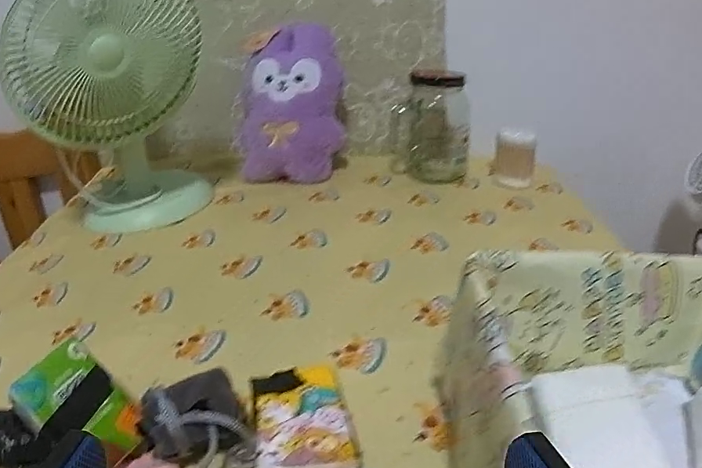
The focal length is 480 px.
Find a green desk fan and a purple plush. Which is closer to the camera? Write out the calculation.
Green desk fan: pixel (104, 72), depth ≈ 39.3 cm
Purple plush: pixel (292, 103), depth ≈ 57.3 cm
Comparison: 39.3 < 57.3
Closer to the camera: green desk fan
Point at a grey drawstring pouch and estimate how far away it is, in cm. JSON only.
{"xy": [187, 403], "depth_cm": 23.7}
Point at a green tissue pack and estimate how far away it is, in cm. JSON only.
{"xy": [65, 386], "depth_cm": 24.2}
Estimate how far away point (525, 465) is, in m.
0.098
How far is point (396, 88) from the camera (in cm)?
64.5
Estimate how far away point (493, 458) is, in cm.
16.3
